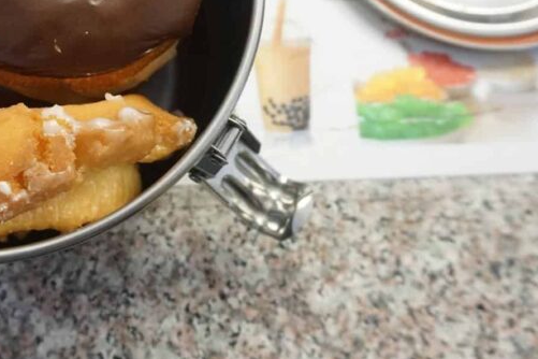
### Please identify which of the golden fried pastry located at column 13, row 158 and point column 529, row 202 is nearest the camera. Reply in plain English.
Of the golden fried pastry located at column 13, row 158 and point column 529, row 202, the camera is closer to the golden fried pastry located at column 13, row 158.

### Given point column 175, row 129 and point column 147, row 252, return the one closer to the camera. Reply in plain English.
Weighing point column 175, row 129 against point column 147, row 252 for camera distance, the nearer is point column 175, row 129.

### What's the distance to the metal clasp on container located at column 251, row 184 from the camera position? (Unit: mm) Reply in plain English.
From where the picture was taken, the metal clasp on container located at column 251, row 184 is about 301 millimeters away.

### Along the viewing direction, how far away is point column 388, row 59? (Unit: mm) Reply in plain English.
The distance between the lens and point column 388, row 59 is 368 millimeters.

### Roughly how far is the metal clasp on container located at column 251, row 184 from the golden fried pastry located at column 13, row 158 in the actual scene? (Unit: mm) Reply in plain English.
The metal clasp on container located at column 251, row 184 and the golden fried pastry located at column 13, row 158 are 76 millimeters apart.

